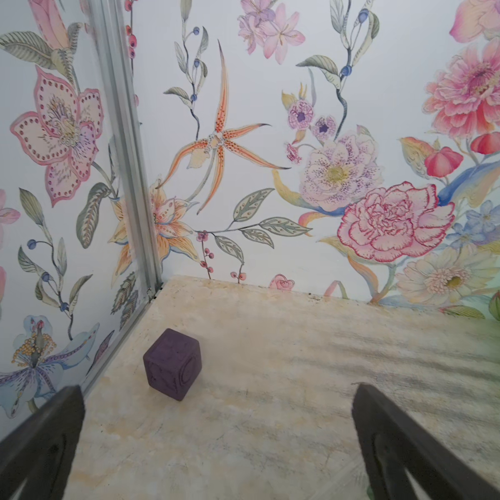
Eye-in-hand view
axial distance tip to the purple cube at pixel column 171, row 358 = 20 centimetres
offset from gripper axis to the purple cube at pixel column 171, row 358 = 6 centimetres left / 20 centimetres down
